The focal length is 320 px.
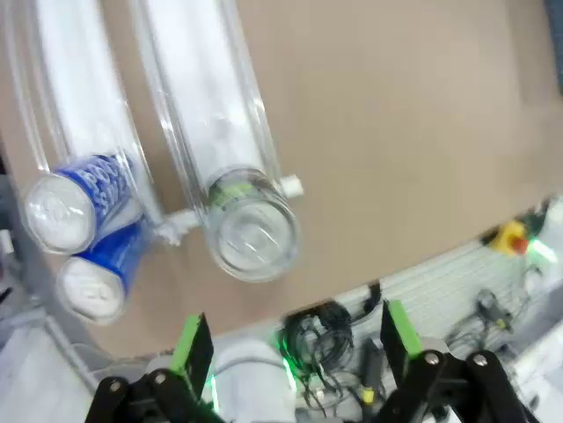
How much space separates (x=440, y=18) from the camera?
1.014 ft

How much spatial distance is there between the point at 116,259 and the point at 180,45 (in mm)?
202

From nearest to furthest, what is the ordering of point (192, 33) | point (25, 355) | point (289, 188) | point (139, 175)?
point (192, 33) < point (139, 175) < point (289, 188) < point (25, 355)

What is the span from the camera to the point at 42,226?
0.16 m

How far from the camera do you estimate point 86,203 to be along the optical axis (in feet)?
0.55

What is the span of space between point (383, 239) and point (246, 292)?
182mm

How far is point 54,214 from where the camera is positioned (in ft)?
0.53

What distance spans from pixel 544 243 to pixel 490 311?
8.90 inches

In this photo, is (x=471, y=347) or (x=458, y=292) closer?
(x=458, y=292)

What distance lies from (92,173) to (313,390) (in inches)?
21.99

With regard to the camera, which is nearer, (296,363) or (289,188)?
(289,188)

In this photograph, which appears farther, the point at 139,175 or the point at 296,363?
the point at 296,363

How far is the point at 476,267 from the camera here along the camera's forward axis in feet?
2.10

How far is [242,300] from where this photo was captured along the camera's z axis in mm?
373

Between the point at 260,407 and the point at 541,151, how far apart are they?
0.65 m

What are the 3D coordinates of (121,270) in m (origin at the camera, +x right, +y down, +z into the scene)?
(-0.107, 0.036, 0.194)

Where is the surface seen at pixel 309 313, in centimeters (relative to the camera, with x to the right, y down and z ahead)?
(4.8, 17.0, 54.7)

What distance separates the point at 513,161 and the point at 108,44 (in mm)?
558

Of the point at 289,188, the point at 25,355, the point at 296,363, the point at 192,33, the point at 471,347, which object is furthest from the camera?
the point at 25,355

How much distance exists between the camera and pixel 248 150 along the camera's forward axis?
1.019 feet

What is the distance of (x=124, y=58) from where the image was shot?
0.837ft

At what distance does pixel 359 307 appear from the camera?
0.60 m

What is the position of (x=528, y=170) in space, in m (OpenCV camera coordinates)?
(0.411, -0.077, 0.419)
